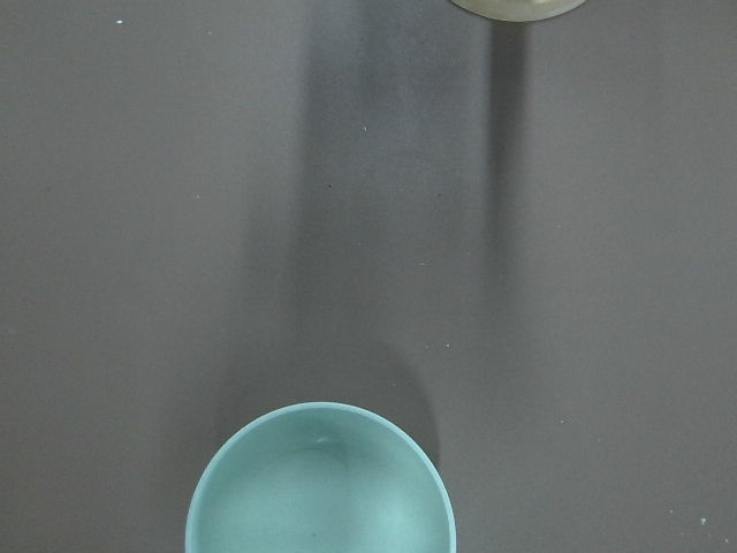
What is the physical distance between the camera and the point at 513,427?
12.87 inches

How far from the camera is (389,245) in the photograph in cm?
34.1

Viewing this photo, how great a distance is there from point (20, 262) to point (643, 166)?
40.8cm

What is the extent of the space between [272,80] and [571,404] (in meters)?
0.285

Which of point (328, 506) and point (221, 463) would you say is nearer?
point (221, 463)

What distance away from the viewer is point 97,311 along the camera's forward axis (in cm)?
33.7

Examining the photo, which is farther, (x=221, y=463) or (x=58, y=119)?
(x=58, y=119)

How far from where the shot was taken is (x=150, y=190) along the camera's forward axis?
0.347m

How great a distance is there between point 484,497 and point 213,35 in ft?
1.137

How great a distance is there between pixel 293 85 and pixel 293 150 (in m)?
0.045

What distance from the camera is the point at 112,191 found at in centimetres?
34.7

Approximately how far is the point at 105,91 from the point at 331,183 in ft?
0.539

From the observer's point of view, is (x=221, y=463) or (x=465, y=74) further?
(x=465, y=74)

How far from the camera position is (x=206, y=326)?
336 millimetres

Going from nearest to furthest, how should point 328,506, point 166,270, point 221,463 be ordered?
point 221,463, point 328,506, point 166,270

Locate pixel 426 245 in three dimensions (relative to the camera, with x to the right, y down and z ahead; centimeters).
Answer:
(3.6, -1.8, 34.1)

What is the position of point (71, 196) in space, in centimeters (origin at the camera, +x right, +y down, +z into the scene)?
(-19.4, -5.1, 34.7)

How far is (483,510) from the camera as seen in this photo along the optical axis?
1.054ft

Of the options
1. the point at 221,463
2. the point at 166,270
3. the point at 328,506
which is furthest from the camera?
the point at 166,270

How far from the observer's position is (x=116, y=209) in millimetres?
345

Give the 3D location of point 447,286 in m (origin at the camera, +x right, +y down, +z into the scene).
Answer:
(0.049, 0.007, 0.338)

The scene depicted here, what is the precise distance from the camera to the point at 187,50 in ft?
1.177

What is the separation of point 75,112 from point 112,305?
0.436 feet
